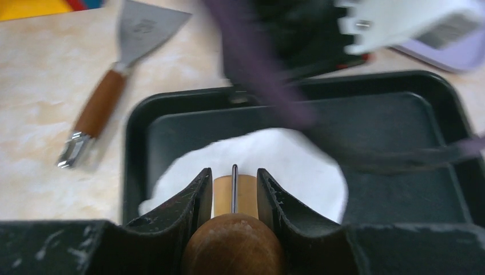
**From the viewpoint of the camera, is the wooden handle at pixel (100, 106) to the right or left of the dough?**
left

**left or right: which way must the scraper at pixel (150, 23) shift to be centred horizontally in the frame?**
right

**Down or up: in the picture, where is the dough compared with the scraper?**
down

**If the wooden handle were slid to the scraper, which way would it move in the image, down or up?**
up

